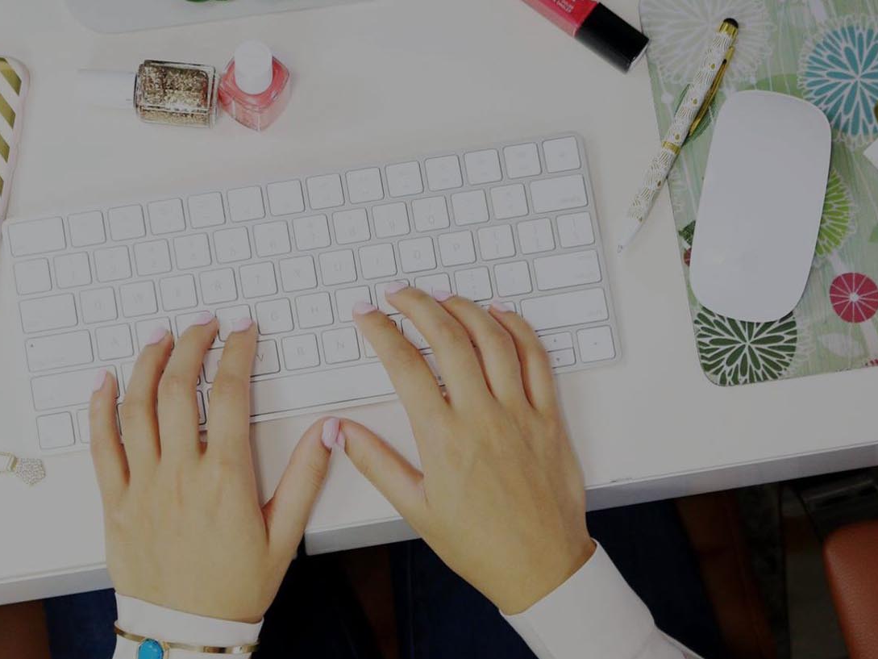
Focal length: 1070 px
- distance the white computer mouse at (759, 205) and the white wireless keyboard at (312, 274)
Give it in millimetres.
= 215
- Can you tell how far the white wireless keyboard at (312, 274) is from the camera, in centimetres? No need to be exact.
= 51
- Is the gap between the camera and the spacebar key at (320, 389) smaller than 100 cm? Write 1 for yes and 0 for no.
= 1
